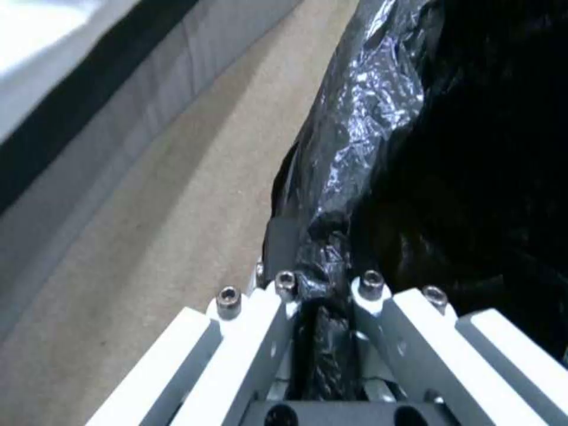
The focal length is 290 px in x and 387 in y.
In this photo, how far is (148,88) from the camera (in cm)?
54.9

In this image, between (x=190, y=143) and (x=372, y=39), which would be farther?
(x=190, y=143)

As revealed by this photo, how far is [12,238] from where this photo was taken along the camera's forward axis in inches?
15.87

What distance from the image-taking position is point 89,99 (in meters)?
0.372

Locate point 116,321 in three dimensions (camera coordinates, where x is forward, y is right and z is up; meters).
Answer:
(0.437, -0.258, -0.126)

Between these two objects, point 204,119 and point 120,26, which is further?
point 204,119

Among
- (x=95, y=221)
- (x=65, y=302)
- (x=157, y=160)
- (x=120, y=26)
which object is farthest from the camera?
(x=157, y=160)

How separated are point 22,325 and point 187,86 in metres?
0.442

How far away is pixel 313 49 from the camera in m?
0.810

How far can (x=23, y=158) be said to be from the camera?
0.316 metres

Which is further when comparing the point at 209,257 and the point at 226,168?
the point at 226,168

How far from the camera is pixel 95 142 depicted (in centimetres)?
48.4

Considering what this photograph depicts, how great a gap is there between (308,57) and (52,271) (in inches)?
26.69

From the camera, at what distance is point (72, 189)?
0.470 m

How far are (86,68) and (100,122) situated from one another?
0.153 meters

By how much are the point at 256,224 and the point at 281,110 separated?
0.836ft

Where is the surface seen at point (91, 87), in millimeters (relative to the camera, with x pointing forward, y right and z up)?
(367, -249, 120)

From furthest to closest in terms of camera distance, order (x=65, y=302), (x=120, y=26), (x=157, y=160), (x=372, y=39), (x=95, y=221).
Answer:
(x=157, y=160) > (x=95, y=221) > (x=65, y=302) > (x=120, y=26) > (x=372, y=39)

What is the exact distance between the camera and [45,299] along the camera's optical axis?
44.3 cm

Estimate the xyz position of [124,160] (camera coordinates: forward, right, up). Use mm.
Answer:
(553, -310, 74)

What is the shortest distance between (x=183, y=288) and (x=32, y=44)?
302mm

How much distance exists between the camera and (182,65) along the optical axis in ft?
1.996

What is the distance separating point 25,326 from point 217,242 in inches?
11.65
